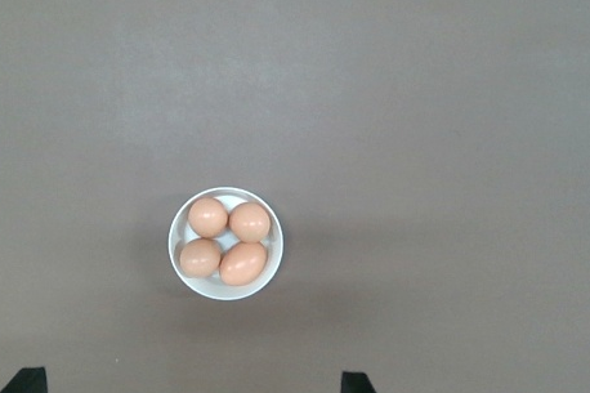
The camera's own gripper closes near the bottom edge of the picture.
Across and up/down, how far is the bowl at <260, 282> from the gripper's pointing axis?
5 cm right, then 7 cm down

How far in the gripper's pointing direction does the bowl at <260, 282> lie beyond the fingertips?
36 cm

